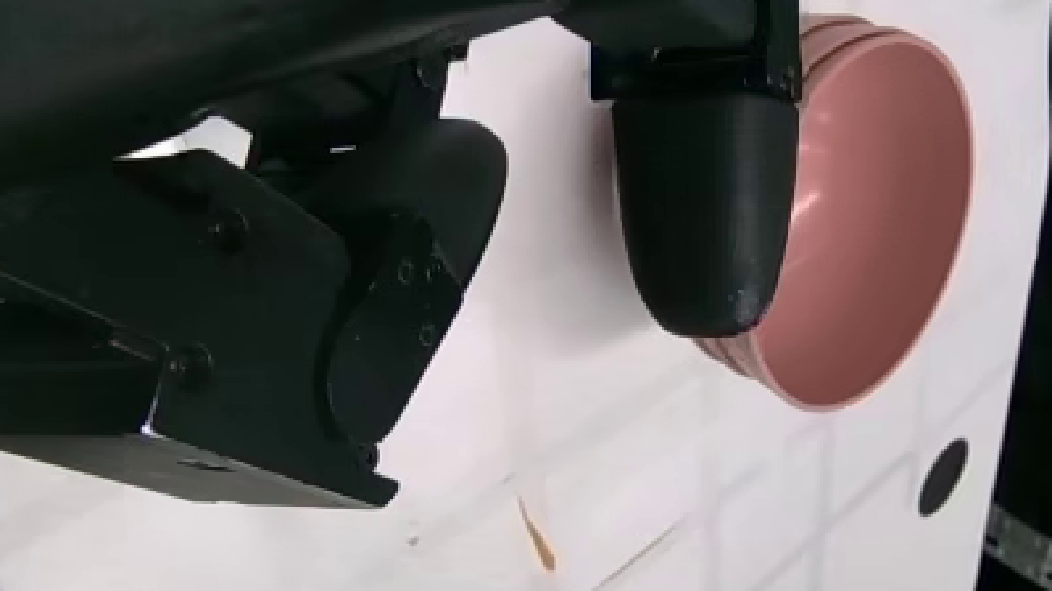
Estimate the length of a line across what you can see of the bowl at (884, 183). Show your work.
Real size ≈ 13.0 cm
Opposite edges: (794, 405), (915, 37)
Size in the image = √((915 − 794)² + (405 − 37)²) = 387 px
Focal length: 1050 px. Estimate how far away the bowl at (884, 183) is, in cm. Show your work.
Distance = focal length × real size / size in the image = 1050 × 13.0 / 387 = 35.3 cm
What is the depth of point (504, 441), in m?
0.366
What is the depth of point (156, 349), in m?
0.085
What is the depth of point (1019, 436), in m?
1.137
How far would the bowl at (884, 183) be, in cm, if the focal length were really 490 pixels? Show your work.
Distance = focal length × real size / size in the image = 490 × 13.0 / 387 = 16.5 cm
